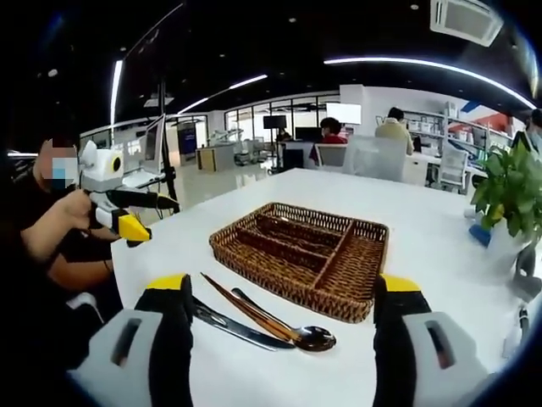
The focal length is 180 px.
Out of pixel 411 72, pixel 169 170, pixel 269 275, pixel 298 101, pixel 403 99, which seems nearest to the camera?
pixel 269 275

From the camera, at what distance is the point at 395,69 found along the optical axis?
8.973 ft

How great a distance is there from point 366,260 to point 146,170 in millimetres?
974

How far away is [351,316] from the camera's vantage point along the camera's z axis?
208 mm

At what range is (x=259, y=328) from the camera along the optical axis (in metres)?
0.216

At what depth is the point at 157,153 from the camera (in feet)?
1.891

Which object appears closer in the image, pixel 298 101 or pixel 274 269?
pixel 274 269

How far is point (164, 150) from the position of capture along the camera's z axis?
722 mm

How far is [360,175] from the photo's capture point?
3.702 ft

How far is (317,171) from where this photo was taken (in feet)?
3.864

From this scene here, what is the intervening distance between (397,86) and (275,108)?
3797mm

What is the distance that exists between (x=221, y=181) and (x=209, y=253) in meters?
3.653

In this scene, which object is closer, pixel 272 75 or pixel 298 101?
pixel 272 75

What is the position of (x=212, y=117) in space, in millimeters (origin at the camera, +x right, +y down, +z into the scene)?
(-2331, -2724, 5302)

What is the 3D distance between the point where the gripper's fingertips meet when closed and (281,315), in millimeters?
174

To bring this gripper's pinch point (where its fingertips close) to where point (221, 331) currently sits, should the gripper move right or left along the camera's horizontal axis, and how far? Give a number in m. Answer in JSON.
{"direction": "left", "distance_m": 0.101}

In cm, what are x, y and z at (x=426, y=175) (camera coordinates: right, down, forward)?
(223.8, -35.7, 208.5)

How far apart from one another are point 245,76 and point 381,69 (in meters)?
3.420

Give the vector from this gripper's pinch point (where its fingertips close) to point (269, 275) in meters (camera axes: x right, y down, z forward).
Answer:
(-0.030, 0.071, 0.149)

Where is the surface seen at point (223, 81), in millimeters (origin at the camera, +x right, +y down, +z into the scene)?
(-1505, -3058, 3823)

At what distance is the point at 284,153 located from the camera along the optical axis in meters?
4.157

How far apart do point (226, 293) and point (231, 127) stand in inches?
232.13

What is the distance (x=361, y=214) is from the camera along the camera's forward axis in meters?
0.558

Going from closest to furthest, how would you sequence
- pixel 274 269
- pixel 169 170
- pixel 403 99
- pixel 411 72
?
pixel 274 269 → pixel 169 170 → pixel 411 72 → pixel 403 99

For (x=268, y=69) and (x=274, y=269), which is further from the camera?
(x=268, y=69)

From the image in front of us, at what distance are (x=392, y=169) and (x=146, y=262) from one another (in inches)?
50.95

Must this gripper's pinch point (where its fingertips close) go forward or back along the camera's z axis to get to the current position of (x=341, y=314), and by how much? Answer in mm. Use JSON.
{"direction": "forward", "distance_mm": 89}
